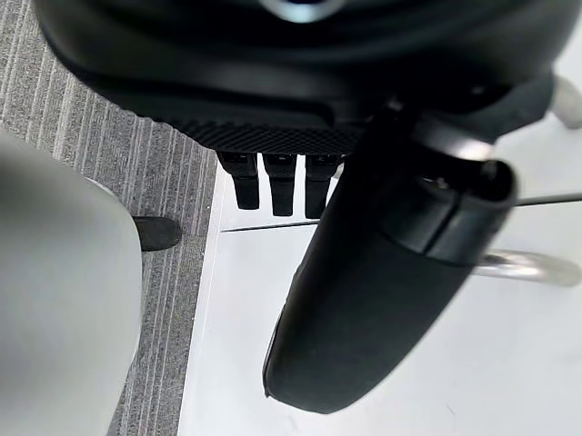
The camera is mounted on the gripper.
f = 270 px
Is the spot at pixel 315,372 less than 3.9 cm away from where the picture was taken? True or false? False
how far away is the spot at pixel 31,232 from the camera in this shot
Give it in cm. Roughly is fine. 12 cm
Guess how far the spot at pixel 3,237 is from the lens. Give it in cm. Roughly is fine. 11 cm
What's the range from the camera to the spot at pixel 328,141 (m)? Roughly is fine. 0.08 m
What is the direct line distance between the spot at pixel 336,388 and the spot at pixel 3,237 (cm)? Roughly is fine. 14 cm
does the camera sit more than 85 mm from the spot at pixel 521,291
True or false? True
